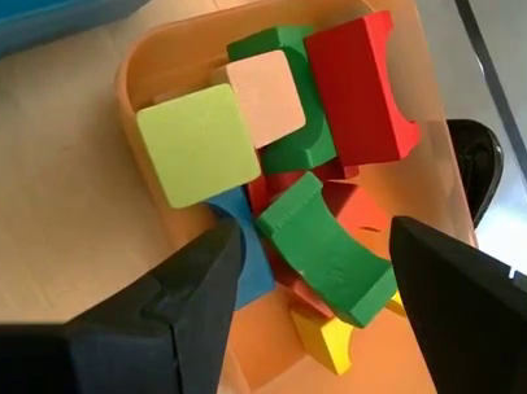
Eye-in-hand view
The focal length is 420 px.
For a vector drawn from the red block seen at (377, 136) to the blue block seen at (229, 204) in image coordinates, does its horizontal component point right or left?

Left

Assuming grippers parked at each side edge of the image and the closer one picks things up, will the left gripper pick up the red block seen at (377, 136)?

No

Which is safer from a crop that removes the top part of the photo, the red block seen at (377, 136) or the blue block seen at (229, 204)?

The blue block

